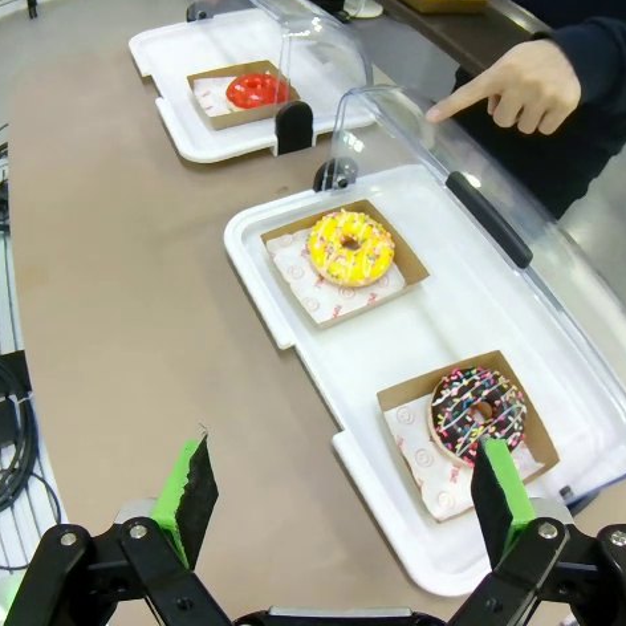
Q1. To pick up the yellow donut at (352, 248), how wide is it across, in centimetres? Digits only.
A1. 9.2

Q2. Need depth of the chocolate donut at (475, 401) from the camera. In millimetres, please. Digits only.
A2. 425

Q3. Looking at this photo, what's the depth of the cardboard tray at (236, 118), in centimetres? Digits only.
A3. 63.6

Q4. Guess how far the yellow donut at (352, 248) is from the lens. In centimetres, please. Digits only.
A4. 52.1

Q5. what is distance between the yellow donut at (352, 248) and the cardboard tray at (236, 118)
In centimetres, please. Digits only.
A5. 28.6

